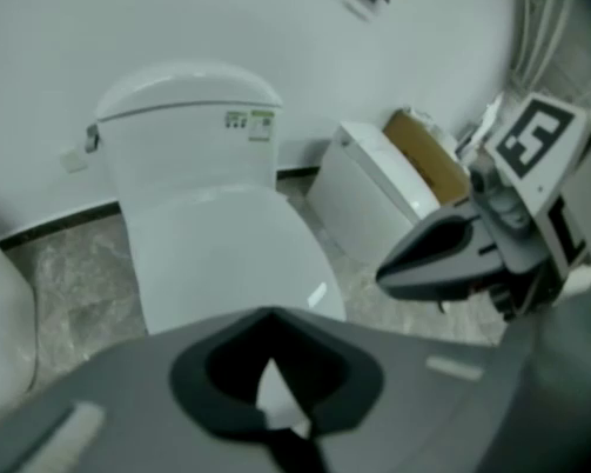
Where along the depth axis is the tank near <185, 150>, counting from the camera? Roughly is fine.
28 centimetres, roughly.
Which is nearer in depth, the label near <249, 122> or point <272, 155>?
The label near <249, 122> is closest.
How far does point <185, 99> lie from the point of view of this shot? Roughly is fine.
Depth: 21 centimetres.
